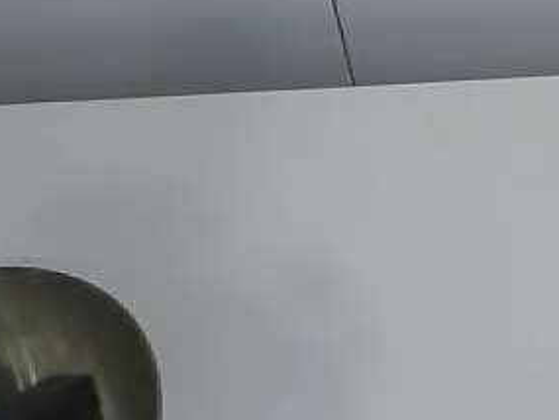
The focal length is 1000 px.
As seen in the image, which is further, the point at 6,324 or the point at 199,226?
the point at 199,226

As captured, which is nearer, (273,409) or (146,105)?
(273,409)

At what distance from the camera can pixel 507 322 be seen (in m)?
0.560

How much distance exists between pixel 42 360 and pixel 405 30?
0.348 m

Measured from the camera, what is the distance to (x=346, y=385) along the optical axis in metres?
0.553

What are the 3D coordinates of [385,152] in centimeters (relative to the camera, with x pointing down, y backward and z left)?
(-4.0, -68.6, -7.2)

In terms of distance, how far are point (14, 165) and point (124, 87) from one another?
0.410 feet

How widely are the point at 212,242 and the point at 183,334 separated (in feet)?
0.245

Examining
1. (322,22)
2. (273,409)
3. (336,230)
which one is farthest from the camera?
(322,22)

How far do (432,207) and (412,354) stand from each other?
0.385 ft

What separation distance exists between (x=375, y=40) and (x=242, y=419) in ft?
1.066

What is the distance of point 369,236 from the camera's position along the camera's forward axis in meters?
0.631

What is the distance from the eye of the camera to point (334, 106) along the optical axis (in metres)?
0.732

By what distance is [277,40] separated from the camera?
0.772m

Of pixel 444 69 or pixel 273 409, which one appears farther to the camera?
pixel 444 69

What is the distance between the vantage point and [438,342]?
0.561 meters

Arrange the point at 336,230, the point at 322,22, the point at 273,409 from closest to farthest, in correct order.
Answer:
the point at 273,409, the point at 336,230, the point at 322,22

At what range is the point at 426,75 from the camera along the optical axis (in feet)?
2.520

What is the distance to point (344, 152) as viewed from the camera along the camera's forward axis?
69.4cm

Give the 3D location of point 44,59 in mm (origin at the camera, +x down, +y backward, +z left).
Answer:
(-119, -830, 183)

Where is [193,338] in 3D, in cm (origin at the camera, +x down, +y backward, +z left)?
(7.5, -60.1, 4.9)

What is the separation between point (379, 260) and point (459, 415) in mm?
124

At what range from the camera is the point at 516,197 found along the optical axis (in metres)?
0.630
